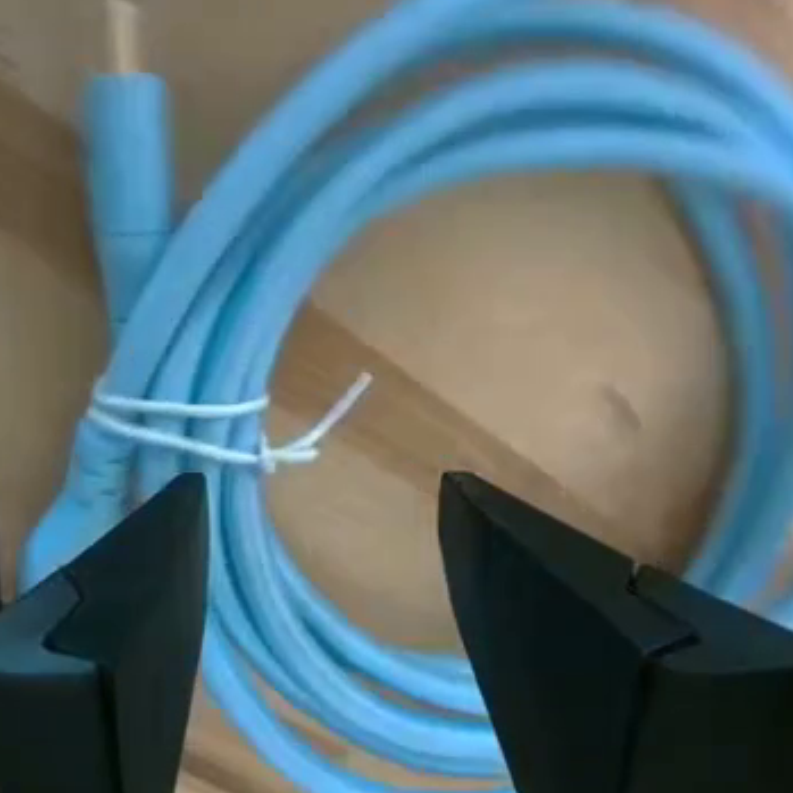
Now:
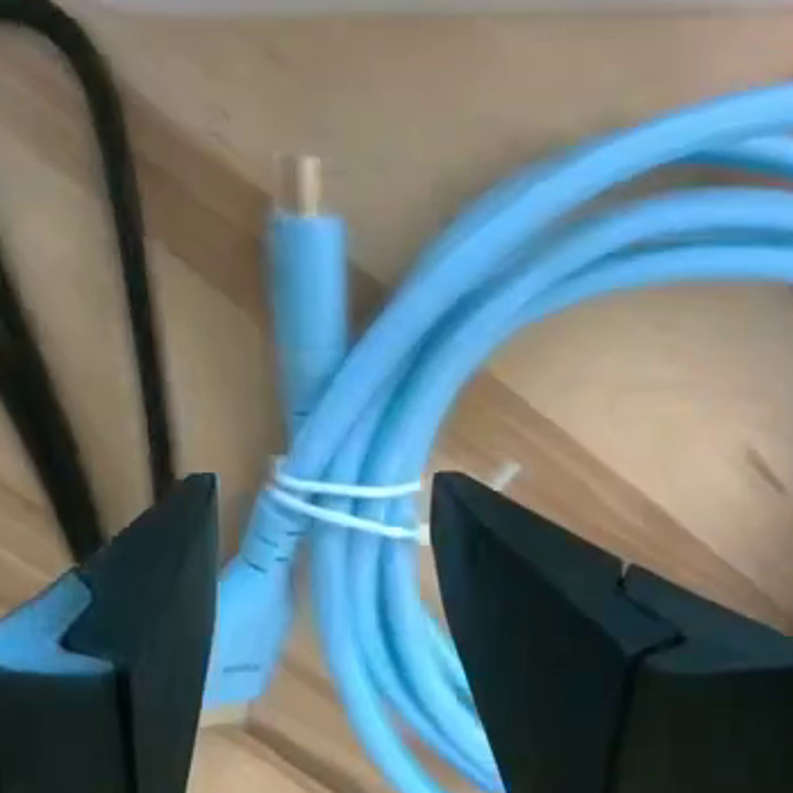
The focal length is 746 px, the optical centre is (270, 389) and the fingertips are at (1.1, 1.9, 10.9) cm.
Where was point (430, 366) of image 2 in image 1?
[267, 269]
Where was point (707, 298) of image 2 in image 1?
[547, 192]
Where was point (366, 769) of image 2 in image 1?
[245, 755]
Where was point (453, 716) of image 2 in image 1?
[324, 677]
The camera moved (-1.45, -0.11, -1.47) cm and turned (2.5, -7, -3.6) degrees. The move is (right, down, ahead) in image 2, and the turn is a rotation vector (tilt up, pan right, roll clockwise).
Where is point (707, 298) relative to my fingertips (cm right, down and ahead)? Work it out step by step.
Match in image 1: (547, 192)
Lens distortion: too large to triangulate
Depth ≈ 13.6 cm
Right of the camera = (x - centre x) × depth / focal length = (707 - 270) × 13.6 / 746 = 8.0 cm
Down from the camera = (y - centre y) × depth / focal length = (298 - 389) × 13.6 / 746 = -1.7 cm
Offset = (right, down, depth) - fingertips = (8.0, -1.7, 13.6) - (1.1, 1.9, 10.9) = (6.9, -3.6, 2.7) cm
Would closing now pinch that exact spot? no
